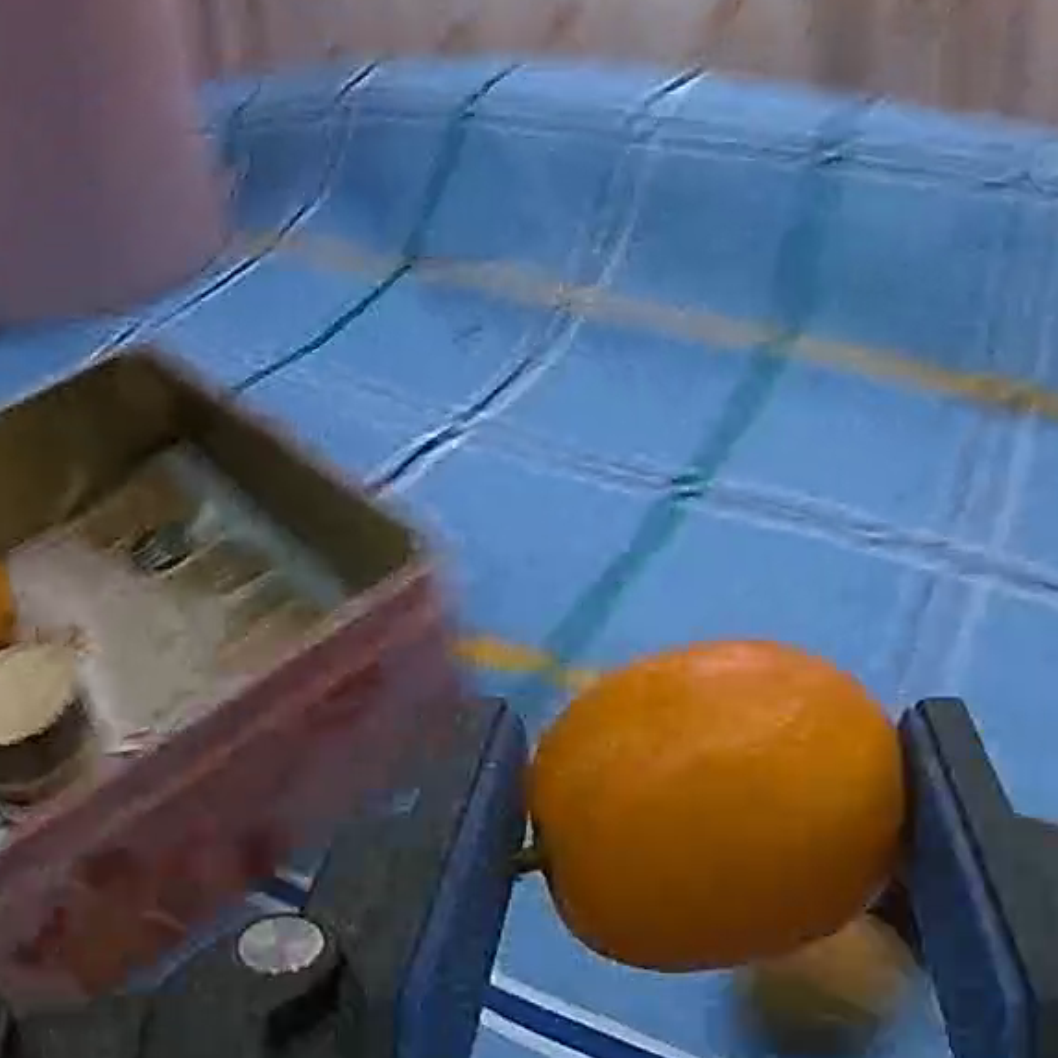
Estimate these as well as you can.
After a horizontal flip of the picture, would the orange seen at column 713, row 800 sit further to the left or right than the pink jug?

left

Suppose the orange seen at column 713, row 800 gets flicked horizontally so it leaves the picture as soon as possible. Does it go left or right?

right

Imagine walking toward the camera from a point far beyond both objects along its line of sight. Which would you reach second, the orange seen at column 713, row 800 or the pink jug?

the orange

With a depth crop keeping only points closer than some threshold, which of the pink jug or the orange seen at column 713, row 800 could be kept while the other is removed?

the orange

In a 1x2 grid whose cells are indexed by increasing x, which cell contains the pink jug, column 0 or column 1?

column 0

